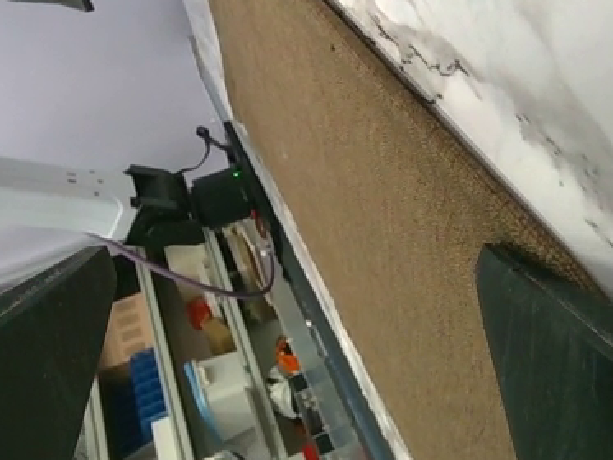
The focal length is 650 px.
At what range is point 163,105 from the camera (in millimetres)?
975

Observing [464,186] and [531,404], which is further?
[464,186]

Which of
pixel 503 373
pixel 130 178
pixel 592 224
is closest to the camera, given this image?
pixel 592 224

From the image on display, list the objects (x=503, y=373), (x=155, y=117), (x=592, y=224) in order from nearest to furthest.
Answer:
(x=592, y=224) < (x=503, y=373) < (x=155, y=117)

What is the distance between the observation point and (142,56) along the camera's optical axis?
35.68 inches

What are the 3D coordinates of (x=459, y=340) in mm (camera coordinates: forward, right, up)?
(200, 47, -34)

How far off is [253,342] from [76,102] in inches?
80.53

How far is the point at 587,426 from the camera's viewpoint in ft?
0.30

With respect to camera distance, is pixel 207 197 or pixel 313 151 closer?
pixel 313 151

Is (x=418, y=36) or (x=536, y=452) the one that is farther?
(x=418, y=36)

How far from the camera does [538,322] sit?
11.1 centimetres

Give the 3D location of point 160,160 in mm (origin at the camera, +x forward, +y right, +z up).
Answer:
(1041, -236, 114)

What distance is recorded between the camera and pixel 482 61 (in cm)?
12.3

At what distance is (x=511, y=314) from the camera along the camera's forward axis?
0.417 ft

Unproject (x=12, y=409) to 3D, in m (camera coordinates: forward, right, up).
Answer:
(0.104, -0.046, -0.028)

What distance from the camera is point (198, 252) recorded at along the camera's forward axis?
10.100 feet

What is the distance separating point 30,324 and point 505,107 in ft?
0.31

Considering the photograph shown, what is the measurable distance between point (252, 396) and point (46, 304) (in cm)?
249.1

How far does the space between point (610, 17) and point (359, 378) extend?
0.41 meters

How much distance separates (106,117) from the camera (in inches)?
37.69

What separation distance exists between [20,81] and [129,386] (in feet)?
7.02

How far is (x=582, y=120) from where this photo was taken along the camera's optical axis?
0.10 metres

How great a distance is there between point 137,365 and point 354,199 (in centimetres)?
269.6
